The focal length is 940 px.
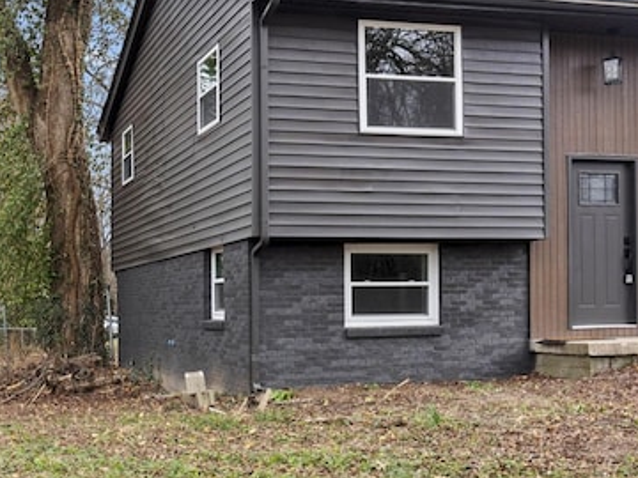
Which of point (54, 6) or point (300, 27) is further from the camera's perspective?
point (54, 6)

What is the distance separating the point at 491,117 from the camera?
1127 cm

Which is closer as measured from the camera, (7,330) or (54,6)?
(54,6)

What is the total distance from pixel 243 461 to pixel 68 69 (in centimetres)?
1062

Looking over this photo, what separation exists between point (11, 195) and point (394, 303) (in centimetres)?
842

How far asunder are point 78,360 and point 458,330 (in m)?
5.40

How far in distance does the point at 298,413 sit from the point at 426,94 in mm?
4212

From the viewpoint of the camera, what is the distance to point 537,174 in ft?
37.2

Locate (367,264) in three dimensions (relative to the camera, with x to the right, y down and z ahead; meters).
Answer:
(0.59, 0.31, 11.31)

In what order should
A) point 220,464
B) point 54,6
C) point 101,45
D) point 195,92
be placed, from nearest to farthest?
point 220,464, point 195,92, point 54,6, point 101,45

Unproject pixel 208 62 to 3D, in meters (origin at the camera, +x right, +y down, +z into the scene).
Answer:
(-1.48, -2.36, 12.59)

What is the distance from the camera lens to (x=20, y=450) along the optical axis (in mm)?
8144

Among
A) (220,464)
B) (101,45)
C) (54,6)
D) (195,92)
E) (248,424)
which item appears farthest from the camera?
(101,45)

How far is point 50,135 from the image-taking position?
16.0m

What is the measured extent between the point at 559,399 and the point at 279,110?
14.3 ft

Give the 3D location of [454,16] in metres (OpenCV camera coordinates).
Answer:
(1.62, -2.66, 11.15)

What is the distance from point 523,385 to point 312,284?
8.85ft

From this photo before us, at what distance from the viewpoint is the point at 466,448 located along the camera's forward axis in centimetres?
715

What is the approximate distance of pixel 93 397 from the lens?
41.4 ft

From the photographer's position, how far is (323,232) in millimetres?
10621

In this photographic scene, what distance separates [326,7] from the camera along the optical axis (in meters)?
10.7

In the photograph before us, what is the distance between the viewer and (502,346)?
11.6 meters

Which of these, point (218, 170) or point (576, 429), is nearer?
point (576, 429)
